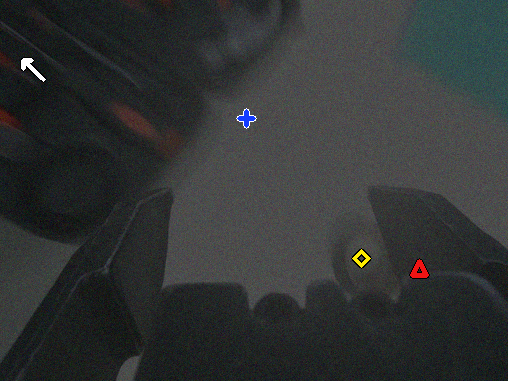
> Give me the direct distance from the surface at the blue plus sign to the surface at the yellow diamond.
14.2 cm
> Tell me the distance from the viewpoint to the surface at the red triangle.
7.9 cm
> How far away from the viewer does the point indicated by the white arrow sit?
19.8 cm
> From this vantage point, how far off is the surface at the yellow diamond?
23.4 cm
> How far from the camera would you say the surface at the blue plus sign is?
25.5 cm
